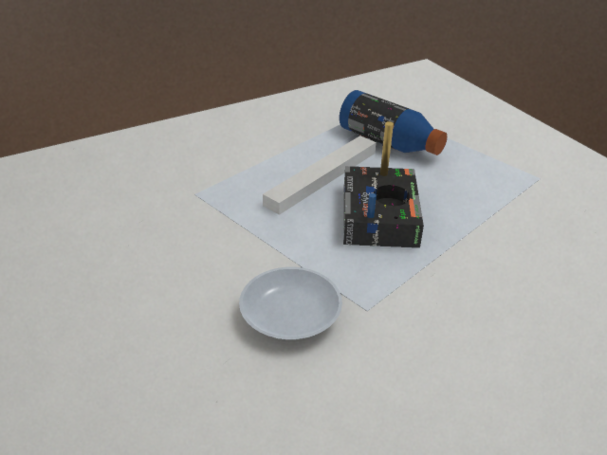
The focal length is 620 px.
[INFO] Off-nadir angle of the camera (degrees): 53
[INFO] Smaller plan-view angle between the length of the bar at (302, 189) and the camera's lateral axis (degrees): 49
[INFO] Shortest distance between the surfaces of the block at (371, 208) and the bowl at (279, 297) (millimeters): 67
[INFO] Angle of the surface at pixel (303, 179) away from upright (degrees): 90
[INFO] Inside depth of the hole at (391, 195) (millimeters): 17
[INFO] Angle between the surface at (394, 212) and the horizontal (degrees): 1
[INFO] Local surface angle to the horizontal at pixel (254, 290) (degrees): 44
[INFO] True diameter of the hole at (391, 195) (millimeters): 40
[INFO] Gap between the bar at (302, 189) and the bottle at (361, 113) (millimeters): 9
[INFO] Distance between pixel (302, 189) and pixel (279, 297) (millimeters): 164
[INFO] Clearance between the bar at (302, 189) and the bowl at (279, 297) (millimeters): 105
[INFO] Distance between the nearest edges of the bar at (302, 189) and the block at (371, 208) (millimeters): 19
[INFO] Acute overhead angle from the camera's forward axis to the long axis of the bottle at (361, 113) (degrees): 51
